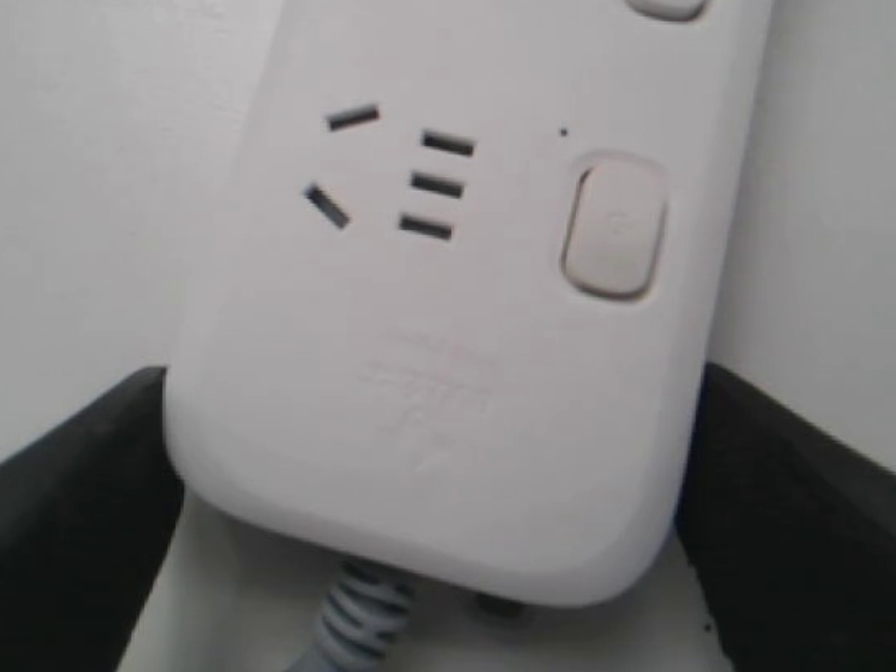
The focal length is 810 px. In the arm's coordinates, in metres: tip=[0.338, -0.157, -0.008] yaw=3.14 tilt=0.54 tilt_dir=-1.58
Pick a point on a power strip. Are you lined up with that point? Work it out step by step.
Power strip: at (475, 296)
Where the gripper would land: (433, 456)
Error right in the image ~ 0.005 m
Error up in the image ~ 0.022 m
Image right, in the arm's axes = (cos(yaw), sin(yaw)) = (cos(3.14), sin(3.14)) = (-1.000, 0.002)
Image up, in the arm's axes = (-sin(yaw), cos(yaw)) = (-0.002, -1.000)
Move = error right * image right + error up * image up = 0.005 * (-1.000, 0.002) + 0.022 * (-0.002, -1.000) = (-0.005, -0.022) m
Goal = tip + move = (0.338, -0.157) + (-0.005, -0.022) = (0.333, -0.179) m
Distance to move = sqrt((-0.005)**2 + (-0.022)**2) = 0.023 m
Lined up (within 0.02 m)? 0.023 >= 0.02, so no
